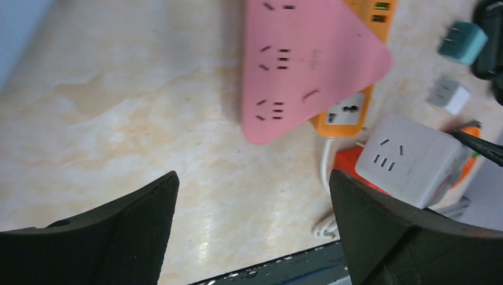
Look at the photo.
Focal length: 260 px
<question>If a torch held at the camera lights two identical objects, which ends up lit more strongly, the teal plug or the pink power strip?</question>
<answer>The pink power strip</answer>
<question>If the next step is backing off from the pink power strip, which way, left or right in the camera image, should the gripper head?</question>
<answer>Left</answer>
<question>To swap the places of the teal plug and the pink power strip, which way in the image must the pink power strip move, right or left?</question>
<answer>Right</answer>
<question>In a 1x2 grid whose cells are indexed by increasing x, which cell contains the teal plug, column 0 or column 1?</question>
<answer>Column 1</answer>
